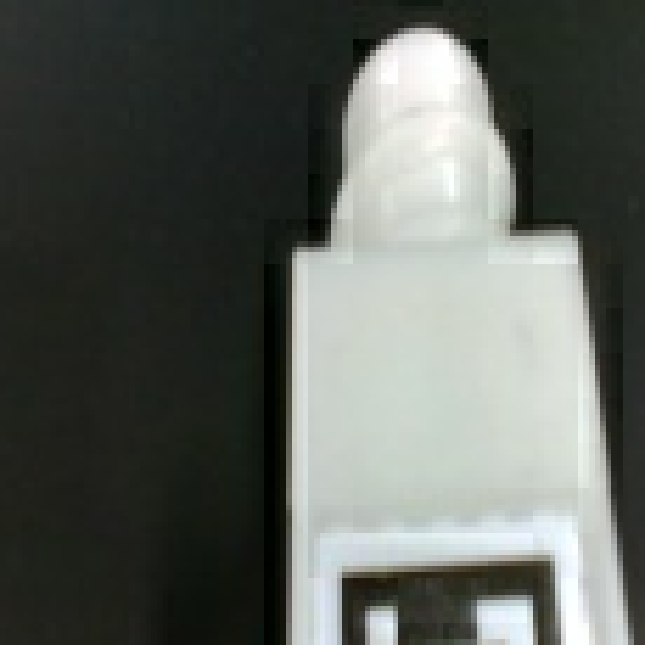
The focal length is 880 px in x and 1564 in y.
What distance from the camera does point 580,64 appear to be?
0.489 feet

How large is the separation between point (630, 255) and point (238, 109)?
0.206 feet

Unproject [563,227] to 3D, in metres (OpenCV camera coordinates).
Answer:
(0.037, -0.008, 0.135)

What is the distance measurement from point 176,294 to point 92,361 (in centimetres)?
1.3

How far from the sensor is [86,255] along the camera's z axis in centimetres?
13.2

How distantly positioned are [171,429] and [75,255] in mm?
23

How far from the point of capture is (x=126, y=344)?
126 millimetres

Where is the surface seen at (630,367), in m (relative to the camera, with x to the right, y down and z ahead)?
(0.045, 0.004, 0.126)

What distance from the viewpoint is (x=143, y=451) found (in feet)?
0.393

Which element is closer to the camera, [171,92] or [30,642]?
[30,642]

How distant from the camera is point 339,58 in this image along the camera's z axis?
0.148 meters

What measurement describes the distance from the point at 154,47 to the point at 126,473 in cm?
4.7

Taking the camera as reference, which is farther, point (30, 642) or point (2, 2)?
point (2, 2)

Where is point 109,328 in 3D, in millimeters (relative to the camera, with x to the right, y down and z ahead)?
(-30, 1, 127)

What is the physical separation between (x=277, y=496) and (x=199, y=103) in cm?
4.4

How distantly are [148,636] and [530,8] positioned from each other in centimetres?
8.9

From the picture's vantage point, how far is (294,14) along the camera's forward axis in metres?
0.152

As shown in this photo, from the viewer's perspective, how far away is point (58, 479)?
0.118 m

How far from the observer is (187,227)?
134 millimetres

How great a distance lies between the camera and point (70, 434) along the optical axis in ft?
0.397
